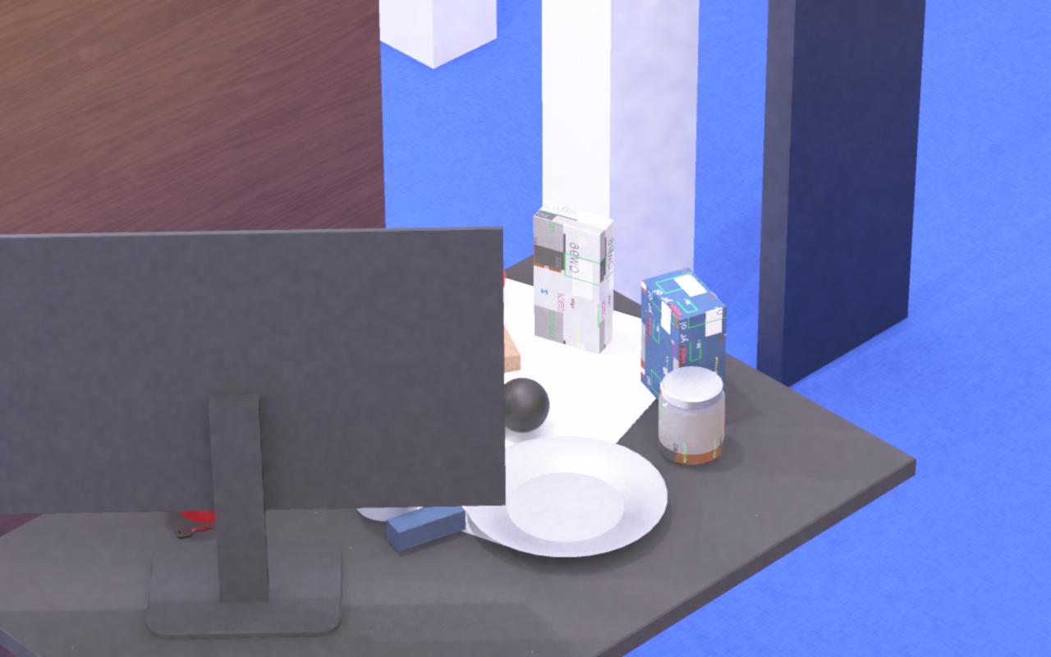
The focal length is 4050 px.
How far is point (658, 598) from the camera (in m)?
4.617
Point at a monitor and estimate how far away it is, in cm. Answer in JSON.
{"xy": [251, 397], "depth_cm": 446.5}
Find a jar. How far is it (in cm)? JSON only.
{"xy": [691, 415], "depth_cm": 478.2}
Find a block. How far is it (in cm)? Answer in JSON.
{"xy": [424, 526], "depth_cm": 468.7}
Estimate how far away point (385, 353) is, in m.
4.443
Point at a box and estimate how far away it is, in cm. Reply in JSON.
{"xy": [680, 328], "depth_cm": 482.1}
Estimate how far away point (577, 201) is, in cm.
612.5
